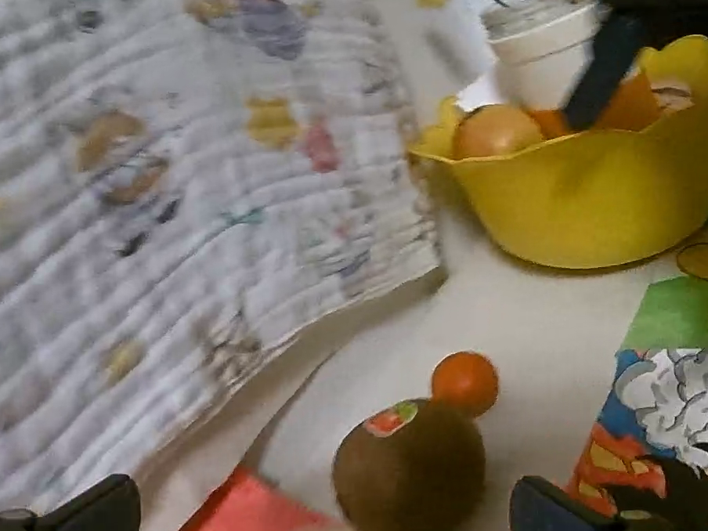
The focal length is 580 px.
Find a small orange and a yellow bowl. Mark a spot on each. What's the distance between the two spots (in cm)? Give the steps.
Small orange: pixel (465, 381), depth: about 27.2 cm
Yellow bowl: pixel (594, 196), depth: about 27.0 cm
Offset across the image: about 11.8 cm
Depth offset = 27.2 - 27.0 = 0.2 cm
Total distance = sqrt(offset across the image^2 + depth offset^2) = sqrt(11.8^2 + 0.2^2) = 11.8 cm
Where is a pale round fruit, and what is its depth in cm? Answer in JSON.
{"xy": [496, 131], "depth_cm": 30.3}
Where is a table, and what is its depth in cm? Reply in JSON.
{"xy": [516, 330], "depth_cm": 31.7}
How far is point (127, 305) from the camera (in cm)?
21.9
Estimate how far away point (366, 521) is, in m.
0.22
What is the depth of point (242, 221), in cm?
25.2
